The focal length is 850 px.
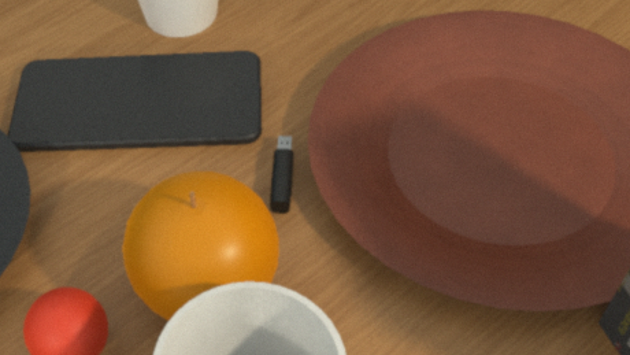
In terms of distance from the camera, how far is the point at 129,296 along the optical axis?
0.46 meters

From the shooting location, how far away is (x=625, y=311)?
42.7 cm

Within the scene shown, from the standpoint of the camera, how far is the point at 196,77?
548 millimetres

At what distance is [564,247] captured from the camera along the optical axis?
1.558ft

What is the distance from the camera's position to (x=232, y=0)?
60.7 cm
